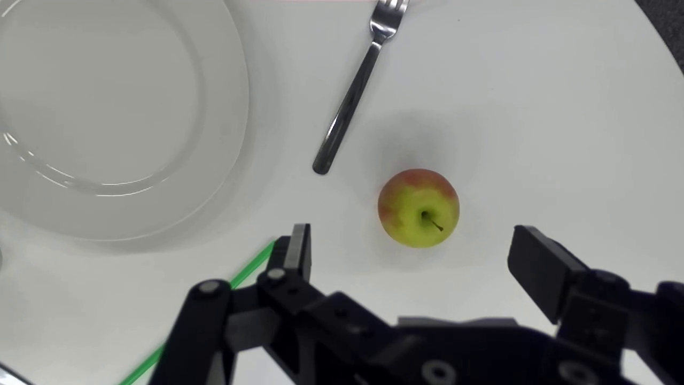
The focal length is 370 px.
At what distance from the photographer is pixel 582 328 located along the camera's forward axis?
8.4 cm

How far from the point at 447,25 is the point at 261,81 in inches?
6.63

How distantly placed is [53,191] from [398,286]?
1.076ft

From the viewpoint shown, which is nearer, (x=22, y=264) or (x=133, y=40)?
(x=133, y=40)

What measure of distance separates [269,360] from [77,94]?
307 millimetres

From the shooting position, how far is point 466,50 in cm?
32.3

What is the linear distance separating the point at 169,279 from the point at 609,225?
445 mm

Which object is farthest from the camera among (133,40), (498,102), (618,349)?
(498,102)

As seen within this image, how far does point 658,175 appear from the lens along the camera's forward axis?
14.32 inches

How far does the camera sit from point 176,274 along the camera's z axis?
35.6 cm

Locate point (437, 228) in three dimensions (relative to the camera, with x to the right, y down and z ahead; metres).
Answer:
(0.082, 0.029, 0.296)

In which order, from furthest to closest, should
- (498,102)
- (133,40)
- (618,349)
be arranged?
(498,102) > (133,40) > (618,349)

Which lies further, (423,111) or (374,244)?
(374,244)

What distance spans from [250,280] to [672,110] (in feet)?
1.430

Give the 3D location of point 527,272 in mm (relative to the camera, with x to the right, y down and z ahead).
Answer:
(76, 32, 145)

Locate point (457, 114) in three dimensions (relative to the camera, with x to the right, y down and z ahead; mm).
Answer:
(111, -71, 336)

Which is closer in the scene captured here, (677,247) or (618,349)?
(618,349)

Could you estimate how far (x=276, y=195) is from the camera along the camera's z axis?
1.126ft

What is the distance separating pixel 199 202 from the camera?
0.313 m

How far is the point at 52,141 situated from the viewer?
311 millimetres

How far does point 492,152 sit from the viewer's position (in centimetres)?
34.7

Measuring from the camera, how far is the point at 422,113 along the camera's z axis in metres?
0.334

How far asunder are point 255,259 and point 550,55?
1.082ft
